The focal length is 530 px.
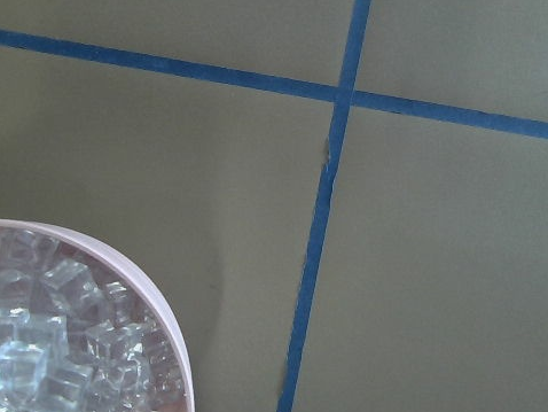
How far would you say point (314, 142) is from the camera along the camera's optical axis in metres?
0.345

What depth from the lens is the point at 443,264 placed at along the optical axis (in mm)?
355

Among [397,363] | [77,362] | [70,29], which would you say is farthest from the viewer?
[397,363]

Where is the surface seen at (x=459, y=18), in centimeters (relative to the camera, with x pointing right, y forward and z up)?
(11.7, 33.4, 11.8)

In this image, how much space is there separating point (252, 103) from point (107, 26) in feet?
0.351

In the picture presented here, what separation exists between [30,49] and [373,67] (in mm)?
224

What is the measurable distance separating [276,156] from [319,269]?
80 mm

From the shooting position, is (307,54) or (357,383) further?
(357,383)

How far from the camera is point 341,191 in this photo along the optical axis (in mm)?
349

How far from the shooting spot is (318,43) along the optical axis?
337 millimetres

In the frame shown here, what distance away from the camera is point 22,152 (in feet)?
1.141

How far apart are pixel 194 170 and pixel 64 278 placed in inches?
4.24

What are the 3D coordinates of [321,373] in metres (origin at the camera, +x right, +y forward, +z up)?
(0.032, 0.365, -0.114)

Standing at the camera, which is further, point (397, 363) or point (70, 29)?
point (397, 363)

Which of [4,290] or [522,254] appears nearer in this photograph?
[4,290]

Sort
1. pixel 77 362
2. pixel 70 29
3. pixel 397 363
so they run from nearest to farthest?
pixel 77 362 < pixel 70 29 < pixel 397 363

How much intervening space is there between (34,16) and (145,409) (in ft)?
0.839

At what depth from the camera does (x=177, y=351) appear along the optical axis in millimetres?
264

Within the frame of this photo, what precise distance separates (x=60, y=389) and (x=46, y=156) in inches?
5.83

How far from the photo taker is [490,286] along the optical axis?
357 mm

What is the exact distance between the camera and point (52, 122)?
34.5 centimetres

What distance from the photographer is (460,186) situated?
0.348 metres

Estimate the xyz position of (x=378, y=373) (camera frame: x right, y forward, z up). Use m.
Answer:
(0.071, 0.365, -0.113)
